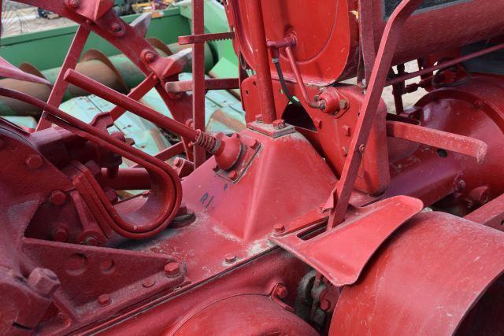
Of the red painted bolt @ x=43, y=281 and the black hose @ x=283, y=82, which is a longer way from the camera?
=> the black hose
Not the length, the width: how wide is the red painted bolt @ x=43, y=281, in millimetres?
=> roughly 32 mm
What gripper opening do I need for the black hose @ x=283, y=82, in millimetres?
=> roughly 8 mm
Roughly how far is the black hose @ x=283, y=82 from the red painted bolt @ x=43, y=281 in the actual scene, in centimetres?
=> roughly 64 cm
